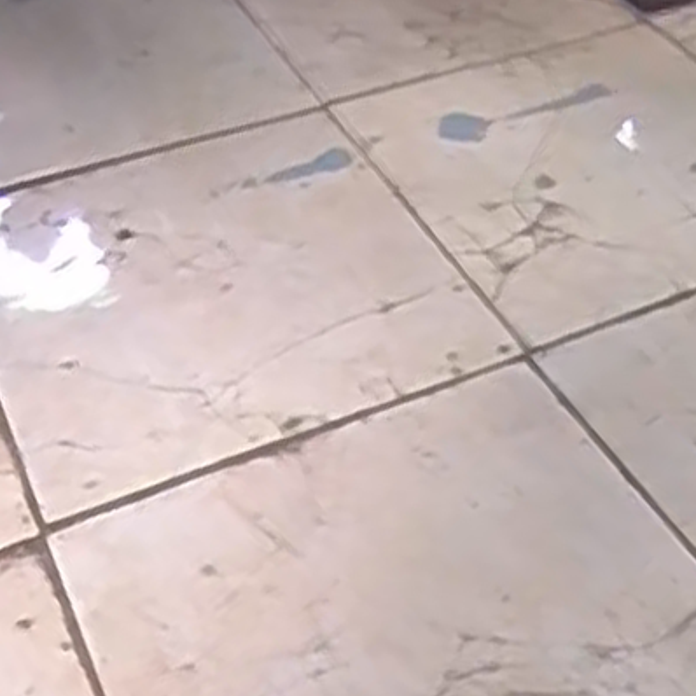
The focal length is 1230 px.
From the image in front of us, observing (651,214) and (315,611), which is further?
(651,214)

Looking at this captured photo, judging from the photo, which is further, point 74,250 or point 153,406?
point 74,250

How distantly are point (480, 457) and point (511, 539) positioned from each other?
0.080 metres

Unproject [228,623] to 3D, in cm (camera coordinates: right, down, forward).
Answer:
(-7.9, 18.2, 82.7)

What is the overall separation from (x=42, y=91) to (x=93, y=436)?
0.455 meters

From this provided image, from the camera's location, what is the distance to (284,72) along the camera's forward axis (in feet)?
4.226

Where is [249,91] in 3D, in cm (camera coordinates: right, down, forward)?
(-10.2, -26.5, 126.7)

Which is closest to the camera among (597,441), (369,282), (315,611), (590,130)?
(315,611)

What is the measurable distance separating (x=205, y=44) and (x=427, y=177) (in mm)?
307

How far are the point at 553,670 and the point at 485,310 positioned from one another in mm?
341

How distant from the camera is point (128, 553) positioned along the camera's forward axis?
0.877m

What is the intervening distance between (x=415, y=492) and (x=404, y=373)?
0.404 ft

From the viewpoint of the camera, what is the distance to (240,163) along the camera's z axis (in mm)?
1211

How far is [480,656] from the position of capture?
2.630 ft

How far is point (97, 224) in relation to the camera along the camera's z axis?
3.673 ft

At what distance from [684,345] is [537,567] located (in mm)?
257

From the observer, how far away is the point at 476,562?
856mm

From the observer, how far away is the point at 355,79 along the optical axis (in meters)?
1.284

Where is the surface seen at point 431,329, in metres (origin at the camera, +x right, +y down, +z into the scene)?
(0.069, -0.015, 1.029)

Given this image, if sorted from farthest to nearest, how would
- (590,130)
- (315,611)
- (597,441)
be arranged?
(590,130)
(597,441)
(315,611)

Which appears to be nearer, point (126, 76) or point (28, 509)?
point (28, 509)

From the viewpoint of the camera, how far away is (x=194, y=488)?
3.011ft

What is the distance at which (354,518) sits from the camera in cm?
88.6
